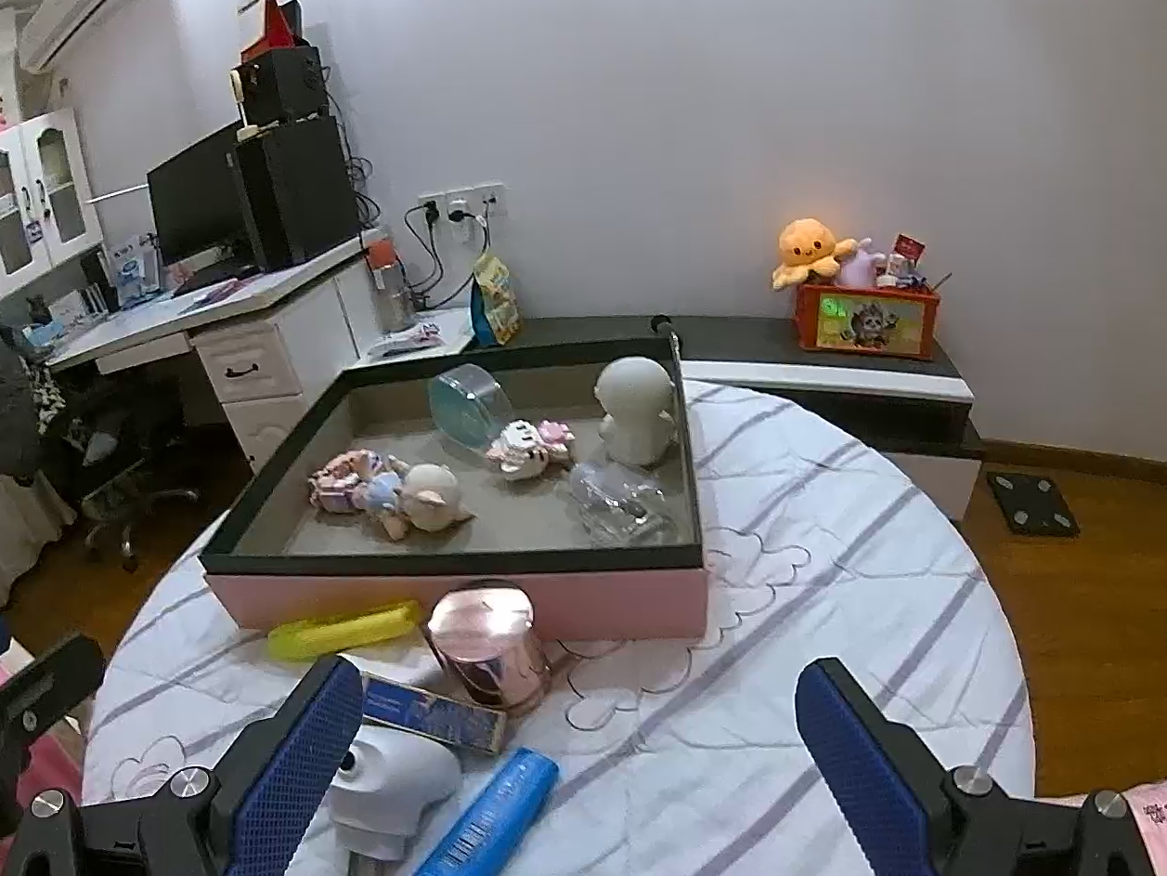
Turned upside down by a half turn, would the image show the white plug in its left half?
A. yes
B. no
B
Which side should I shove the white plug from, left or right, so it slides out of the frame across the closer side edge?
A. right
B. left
A
